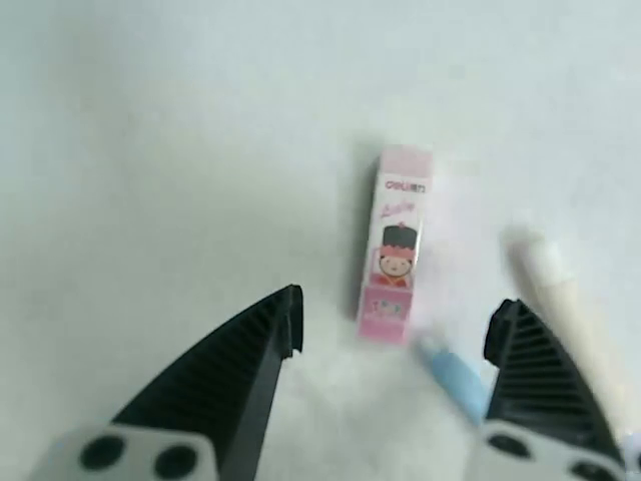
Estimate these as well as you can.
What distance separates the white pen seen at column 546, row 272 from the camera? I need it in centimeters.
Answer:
16.4 centimeters
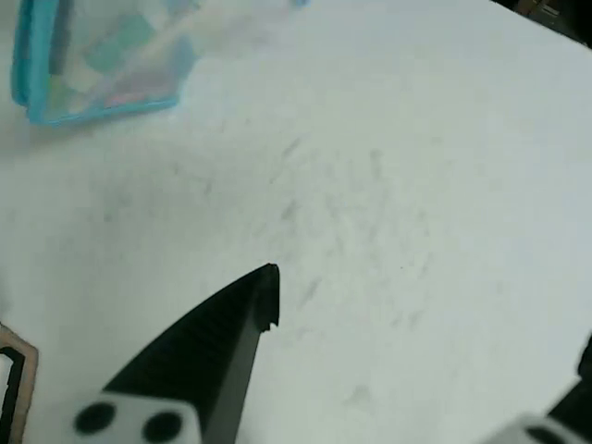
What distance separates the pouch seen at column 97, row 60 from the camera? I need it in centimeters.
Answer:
36.0 centimeters
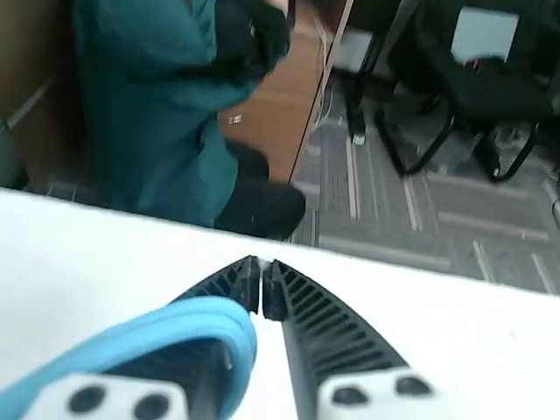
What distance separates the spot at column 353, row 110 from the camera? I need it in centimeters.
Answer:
199.9 centimeters
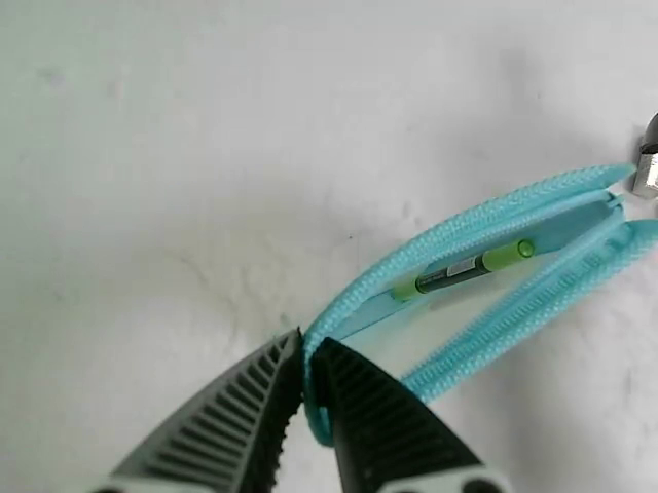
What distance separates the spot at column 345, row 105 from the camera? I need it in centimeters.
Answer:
35.3 centimeters
